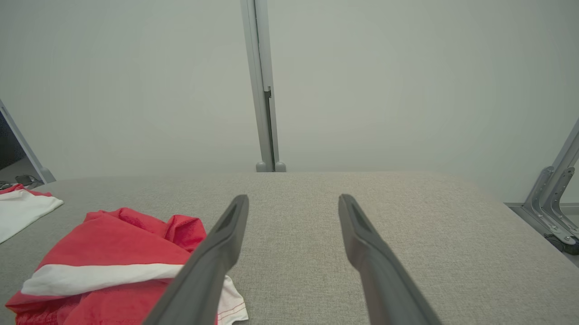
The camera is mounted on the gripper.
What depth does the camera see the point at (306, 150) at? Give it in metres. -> About 0.802 metres
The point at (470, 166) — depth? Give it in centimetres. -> About 76.7 centimetres
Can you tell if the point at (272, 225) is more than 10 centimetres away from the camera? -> Yes
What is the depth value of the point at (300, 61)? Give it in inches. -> About 25.8 inches
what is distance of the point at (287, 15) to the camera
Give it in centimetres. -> About 59.7 centimetres
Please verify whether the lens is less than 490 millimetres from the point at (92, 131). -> No
